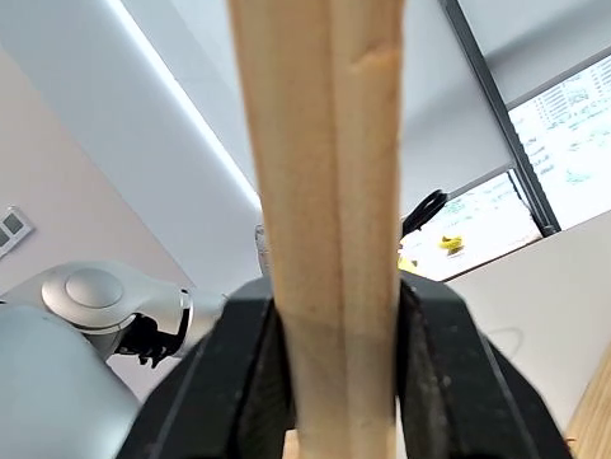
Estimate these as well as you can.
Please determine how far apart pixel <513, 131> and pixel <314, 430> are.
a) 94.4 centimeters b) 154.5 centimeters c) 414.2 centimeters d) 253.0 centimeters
b
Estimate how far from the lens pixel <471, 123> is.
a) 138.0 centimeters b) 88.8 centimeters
a
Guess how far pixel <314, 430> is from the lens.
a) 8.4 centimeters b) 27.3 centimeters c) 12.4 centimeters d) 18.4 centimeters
a
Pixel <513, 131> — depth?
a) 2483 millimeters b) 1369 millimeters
b
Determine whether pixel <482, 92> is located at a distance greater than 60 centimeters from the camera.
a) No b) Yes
b
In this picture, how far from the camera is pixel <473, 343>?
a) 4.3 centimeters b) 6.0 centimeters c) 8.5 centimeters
b
